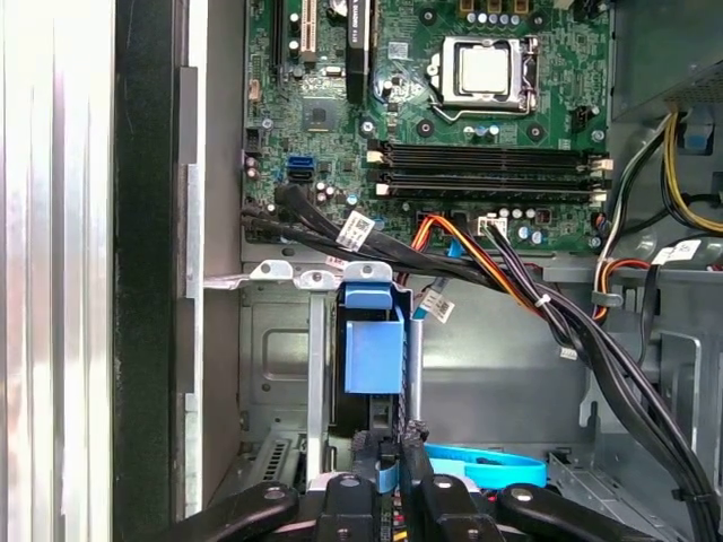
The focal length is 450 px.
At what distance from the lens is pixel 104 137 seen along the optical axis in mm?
309

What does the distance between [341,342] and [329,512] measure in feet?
0.24

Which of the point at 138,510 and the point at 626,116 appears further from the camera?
the point at 626,116

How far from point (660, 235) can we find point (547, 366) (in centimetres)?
12.3

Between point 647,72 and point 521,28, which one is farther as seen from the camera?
point 521,28

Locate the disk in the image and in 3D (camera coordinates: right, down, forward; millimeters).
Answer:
(373, 353), at (4, 28, 161)

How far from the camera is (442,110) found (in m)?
0.30

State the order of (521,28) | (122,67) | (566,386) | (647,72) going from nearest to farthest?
(122,67), (647,72), (521,28), (566,386)

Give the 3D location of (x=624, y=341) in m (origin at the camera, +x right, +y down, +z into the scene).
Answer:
(0.155, 0.039, 0.261)

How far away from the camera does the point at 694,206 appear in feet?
1.04

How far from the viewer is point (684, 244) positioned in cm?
23.5

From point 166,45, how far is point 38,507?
0.34 meters

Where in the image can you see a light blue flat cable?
(486, 465)

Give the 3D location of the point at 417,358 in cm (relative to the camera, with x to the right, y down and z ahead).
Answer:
(2.2, 3.2, 17.4)

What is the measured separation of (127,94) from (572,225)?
27.5cm

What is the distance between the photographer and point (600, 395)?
26.4 cm

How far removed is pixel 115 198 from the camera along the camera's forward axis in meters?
0.14

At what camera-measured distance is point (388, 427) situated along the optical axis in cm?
16.7

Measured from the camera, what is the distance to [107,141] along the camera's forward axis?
1.016ft
